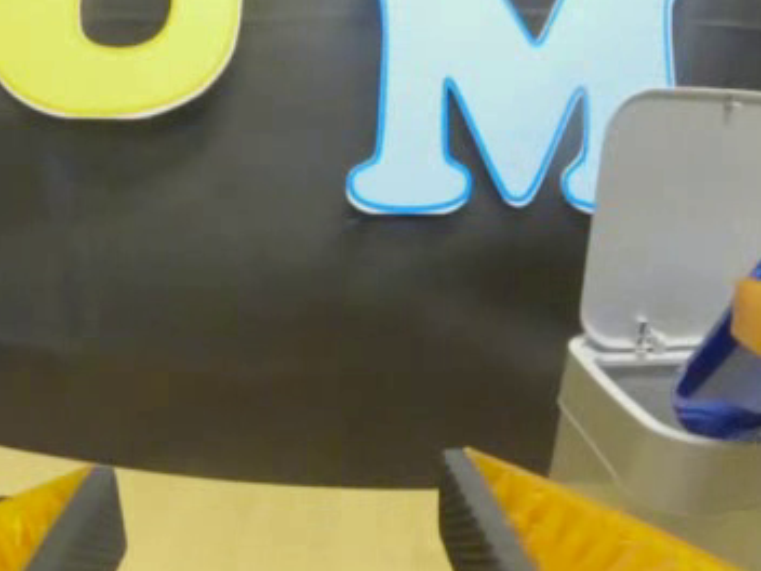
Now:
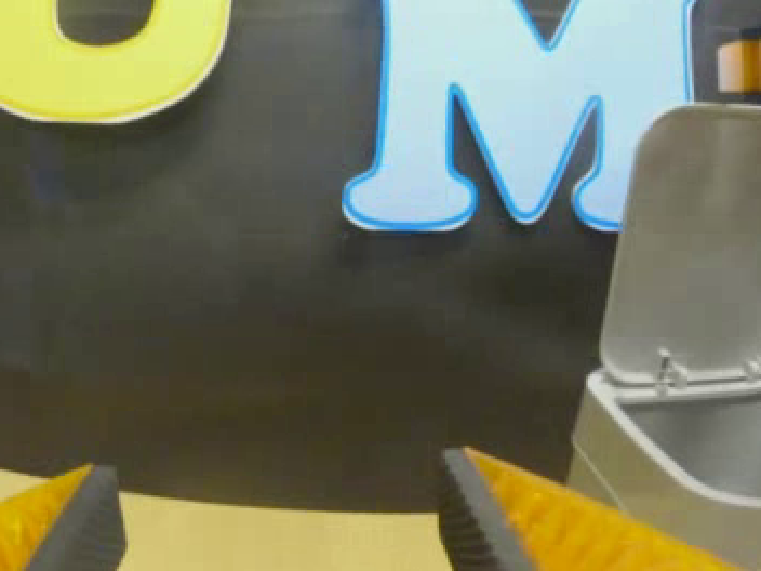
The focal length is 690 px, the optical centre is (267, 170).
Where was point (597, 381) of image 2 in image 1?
[579, 346]
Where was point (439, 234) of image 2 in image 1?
[437, 217]
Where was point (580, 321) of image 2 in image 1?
[565, 293]
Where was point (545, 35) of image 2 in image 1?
[534, 32]
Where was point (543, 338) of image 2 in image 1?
[534, 309]
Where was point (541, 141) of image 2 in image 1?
[531, 130]
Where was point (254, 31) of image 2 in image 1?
[262, 32]
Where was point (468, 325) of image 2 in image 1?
[465, 304]
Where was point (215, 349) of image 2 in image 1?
[229, 328]
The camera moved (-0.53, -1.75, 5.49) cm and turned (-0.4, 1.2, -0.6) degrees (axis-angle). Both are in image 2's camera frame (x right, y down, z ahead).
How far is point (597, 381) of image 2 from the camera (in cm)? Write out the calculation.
Same point in image 1: (579, 346)
Lens distortion: too large to triangulate
Estimated depth: about 42.5 cm
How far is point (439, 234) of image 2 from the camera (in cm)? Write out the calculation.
Same point in image 1: (437, 217)
Lens distortion: too large to triangulate
Estimated depth: about 66.8 cm
